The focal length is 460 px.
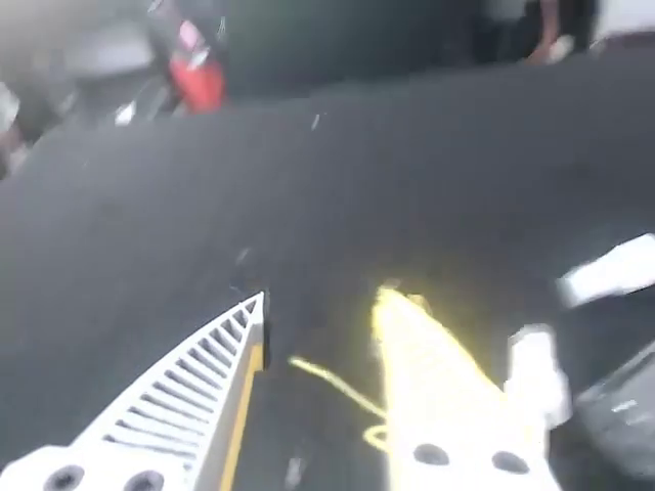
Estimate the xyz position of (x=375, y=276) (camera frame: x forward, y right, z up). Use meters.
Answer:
(0.307, 0.038, -0.024)

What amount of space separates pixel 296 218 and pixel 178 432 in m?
0.298

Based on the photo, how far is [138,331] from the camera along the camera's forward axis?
343 mm

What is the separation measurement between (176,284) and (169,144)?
0.797 feet

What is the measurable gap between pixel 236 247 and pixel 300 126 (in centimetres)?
17.2

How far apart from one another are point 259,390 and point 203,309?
0.283 ft

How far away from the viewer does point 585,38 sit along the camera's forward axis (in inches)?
34.68

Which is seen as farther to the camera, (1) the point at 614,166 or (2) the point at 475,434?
(1) the point at 614,166

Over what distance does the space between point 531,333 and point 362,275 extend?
107 mm

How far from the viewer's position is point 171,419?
8.6 cm

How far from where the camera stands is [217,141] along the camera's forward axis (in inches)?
20.43

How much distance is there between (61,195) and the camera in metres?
0.534

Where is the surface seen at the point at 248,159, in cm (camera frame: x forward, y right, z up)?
(47.0, -7.0, 8.3)

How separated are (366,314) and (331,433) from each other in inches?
2.96

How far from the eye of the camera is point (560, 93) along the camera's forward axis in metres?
0.391

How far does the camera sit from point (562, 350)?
0.240 meters

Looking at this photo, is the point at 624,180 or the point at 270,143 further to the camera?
the point at 270,143

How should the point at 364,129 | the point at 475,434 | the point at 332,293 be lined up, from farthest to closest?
1. the point at 364,129
2. the point at 332,293
3. the point at 475,434

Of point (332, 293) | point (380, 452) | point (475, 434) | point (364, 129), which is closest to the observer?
point (475, 434)

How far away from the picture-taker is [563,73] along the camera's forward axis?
411mm

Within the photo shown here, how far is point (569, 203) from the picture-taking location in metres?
0.306

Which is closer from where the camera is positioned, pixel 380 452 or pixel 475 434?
pixel 475 434

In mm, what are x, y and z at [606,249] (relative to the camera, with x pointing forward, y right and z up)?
(274, 170, -5)
